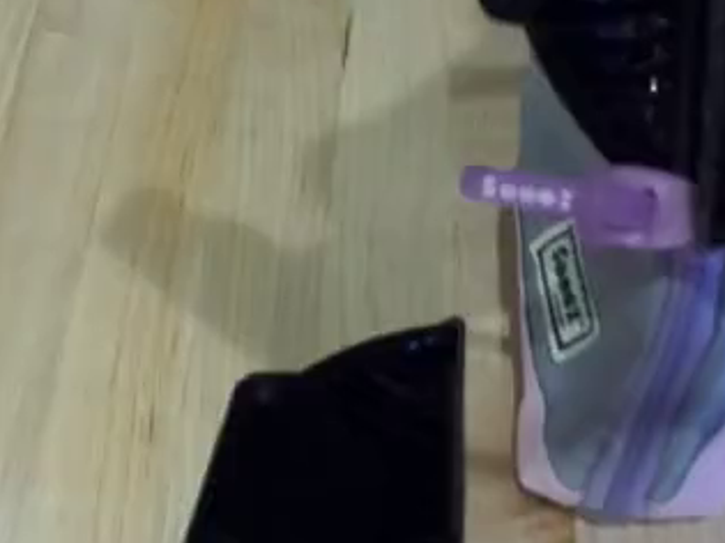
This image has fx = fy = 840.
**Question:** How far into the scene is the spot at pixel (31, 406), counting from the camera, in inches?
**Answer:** Around 12.3 in.

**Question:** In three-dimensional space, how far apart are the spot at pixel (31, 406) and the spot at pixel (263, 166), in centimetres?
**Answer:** Around 12.1 cm.

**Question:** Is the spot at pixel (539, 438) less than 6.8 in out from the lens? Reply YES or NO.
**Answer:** NO.

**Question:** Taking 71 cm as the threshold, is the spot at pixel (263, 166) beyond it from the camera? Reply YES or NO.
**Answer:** NO.

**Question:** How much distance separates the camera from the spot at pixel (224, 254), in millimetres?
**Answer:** Around 328 mm.

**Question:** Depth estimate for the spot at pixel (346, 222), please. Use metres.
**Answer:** Around 0.327 m.

